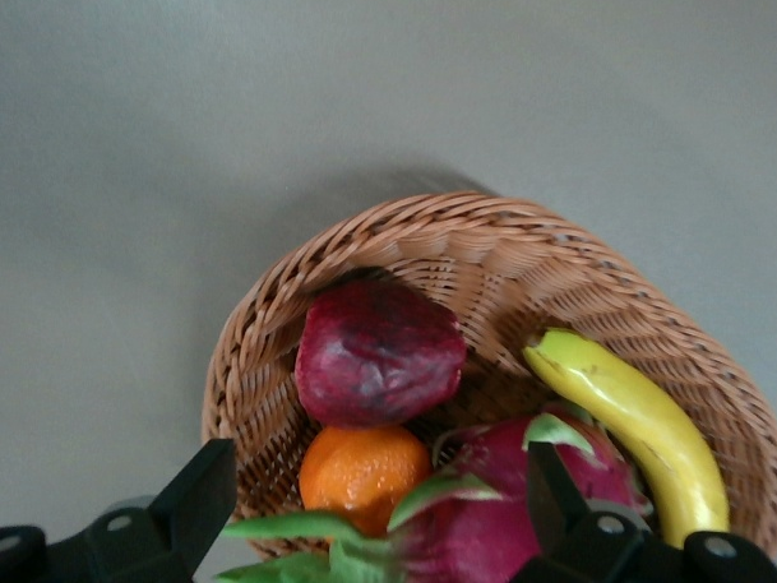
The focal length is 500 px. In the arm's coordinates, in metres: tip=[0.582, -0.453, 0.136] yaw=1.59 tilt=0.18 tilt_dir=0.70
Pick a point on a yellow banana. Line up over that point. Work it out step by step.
Yellow banana: at (584, 373)
Where the gripper would land: (374, 397)
Offset right in the picture ≈ 0.114 m
Offset up in the picture ≈ -0.011 m, after correcting for the viewing angle (in raw pixels, the point is above the landing spot)
Picture right, in the arm's axes = (cos(yaw), sin(yaw)) = (cos(1.59), sin(1.59)) = (-0.019, 1.000)
Picture up, in the arm's axes = (-sin(yaw), cos(yaw)) = (-1.000, -0.019)
Move = offset right * picture right + offset up * picture up = 0.114 * (-0.019, 1.000) + (-0.011) * (-1.000, -0.019) = (0.009, 0.114) m
Target = tip + move = (0.582, -0.453) + (0.009, 0.114) = (0.591, -0.339) m
Distance to move = sqrt(0.009^2 + 0.114^2) = 0.114 m
Lined up before the move (within 0.02 m)? 0.114 >= 0.02, so no
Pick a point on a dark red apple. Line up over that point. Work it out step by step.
Dark red apple: at (380, 354)
Where the gripper would land: (374, 397)
Offset right in the picture ≈ 0.003 m
Offset up in the picture ≈ 0.018 m
Picture right, in the arm's axes = (cos(yaw), sin(yaw)) = (cos(1.59), sin(1.59)) = (-0.019, 1.000)
Picture up, in the arm's axes = (-sin(yaw), cos(yaw)) = (-1.000, -0.019)
Move = offset right * picture right + offset up * picture up = 0.003 * (-0.019, 1.000) + 0.018 * (-1.000, -0.019) = (-0.018, 0.003) m
Target = tip + move = (0.582, -0.453) + (-0.018, 0.003) = (0.564, -0.450) m
Distance to move = sqrt((-0.018)^2 + 0.003^2) = 0.018 m
Lined up before the move (within 0.02 m)? 0.018 < 0.02, so yes
